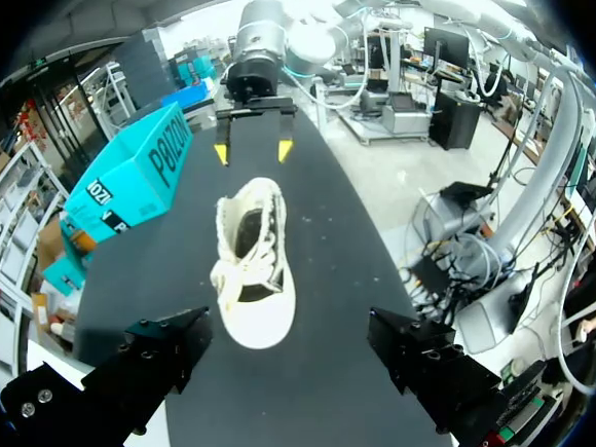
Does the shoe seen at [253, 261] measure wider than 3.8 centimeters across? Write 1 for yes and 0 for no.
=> 1
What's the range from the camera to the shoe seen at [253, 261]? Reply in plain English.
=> About 23.3 centimeters from the camera.
